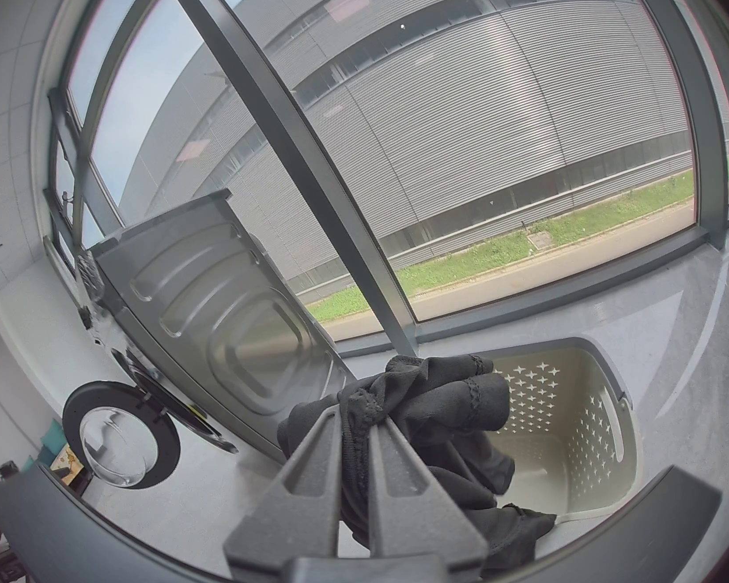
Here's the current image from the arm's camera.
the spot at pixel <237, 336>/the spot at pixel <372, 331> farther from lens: spot at pixel <372, 331>
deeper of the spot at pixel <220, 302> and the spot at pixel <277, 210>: spot at pixel <277, 210>
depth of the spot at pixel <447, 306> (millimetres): 894
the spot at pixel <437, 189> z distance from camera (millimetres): 642
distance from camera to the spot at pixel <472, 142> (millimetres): 530
